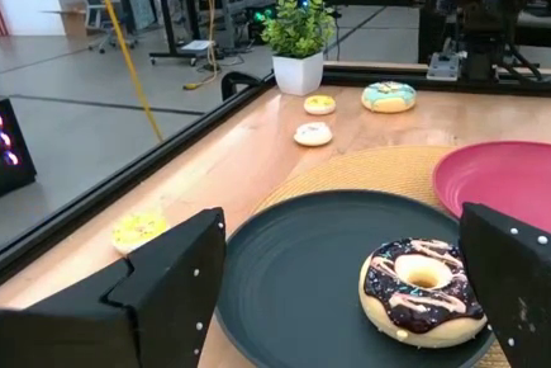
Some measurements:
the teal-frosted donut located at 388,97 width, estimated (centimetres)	8.2
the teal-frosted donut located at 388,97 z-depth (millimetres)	626
